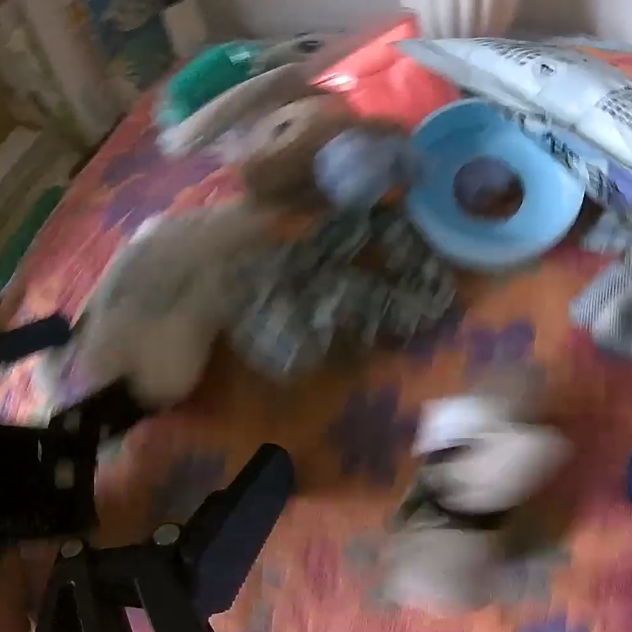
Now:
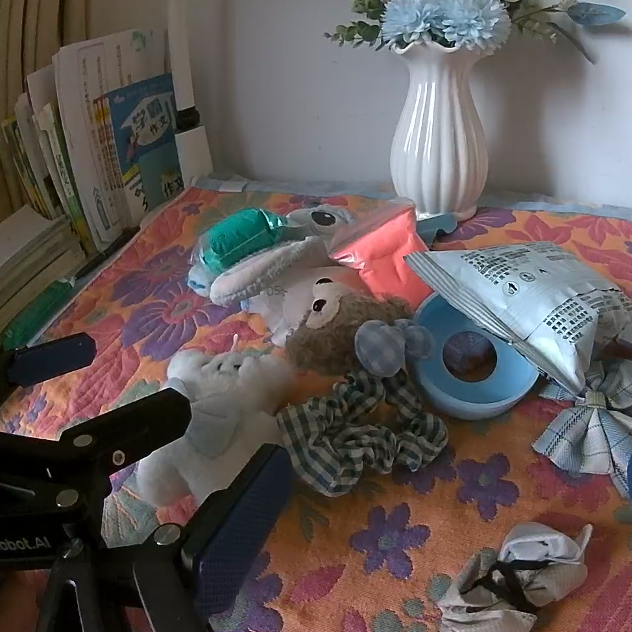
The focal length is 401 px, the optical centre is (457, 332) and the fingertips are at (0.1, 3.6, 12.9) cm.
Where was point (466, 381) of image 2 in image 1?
[483, 222]
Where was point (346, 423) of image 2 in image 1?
[317, 273]
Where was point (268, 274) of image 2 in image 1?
[230, 111]
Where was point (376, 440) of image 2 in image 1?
[355, 296]
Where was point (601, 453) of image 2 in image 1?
out of view
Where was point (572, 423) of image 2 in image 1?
[621, 284]
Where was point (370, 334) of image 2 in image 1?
[341, 149]
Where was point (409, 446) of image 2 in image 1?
[401, 306]
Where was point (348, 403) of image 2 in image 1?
[321, 248]
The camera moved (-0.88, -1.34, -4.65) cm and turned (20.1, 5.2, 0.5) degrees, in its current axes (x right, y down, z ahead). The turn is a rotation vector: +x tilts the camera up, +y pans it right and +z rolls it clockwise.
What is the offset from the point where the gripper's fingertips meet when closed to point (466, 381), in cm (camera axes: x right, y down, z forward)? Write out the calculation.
Same point in image 1: (483, 222)
Lens distortion: small
Corrected for the turn = (483, 222) rotated by (-20.1, -5.2, -0.5) degrees = (446, 365)
Disparity in x = 446 - 466 = -20 px
Pixels from centre = 446 - 457 = -11 px
Depth = (focal length * move right - pixels from centre * move ahead) / disparity = (401 * (-0.88) - (-11) * (-4.65)) / (-20) = (-352.88 - 51.15) / (-20) = -404.03 / (-20) = 20.2 cm
Right of the camera = (x - centre x) * depth / focal length = (466 - 457) * 20.2 / 401 = 0.5 cm
Down from the camera = (y - centre y) * depth / focal length = (381 - 332) * 20.2 / 401 = 2.5 cm
From the fingertips = (right, down, depth) - fingertips = (0.5, 2.5, 20.2) - (0.1, 3.6, 12.9) = (0.4, -1.1, 7.3) cm
Between the fingers? no
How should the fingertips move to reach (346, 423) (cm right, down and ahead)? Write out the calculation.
Same point in image 1: (317, 273)
Lens distortion: small
Corrected for the turn = (317, 273) rotated by (-20.1, -5.2, -0.5) degrees = (273, 417)
Disparity in x = 273 - 346 = -73 px
Pixels from centre = 273 - 457 = -184 px
Depth = (focal length * move right - pixels from centre * move ahead) / disparity = (401 * (-0.88) - (-184) * (-4.65)) / (-73) = (-352.88 - 855.6) / (-73) = -1208.48 / (-73) = 16.6 cm
Right of the camera ≈ -4.8 cm
Down from the camera ≈ 3.9 cm
From the fingertips = (right, down, depth) - fingertips = (-4.8, 3.9, 16.6) - (0.1, 3.6, 12.9) = (-4.9, 0.3, 3.7) cm
Between the fingers? no
